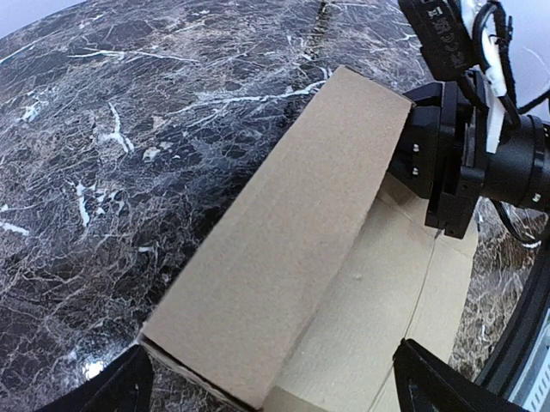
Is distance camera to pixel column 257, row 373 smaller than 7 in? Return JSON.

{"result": true}

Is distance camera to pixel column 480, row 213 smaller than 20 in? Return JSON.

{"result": true}

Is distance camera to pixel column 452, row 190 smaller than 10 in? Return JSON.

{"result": true}

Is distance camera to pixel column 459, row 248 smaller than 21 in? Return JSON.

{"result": true}

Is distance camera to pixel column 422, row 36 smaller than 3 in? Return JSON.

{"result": false}

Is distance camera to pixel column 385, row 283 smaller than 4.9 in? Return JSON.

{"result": false}

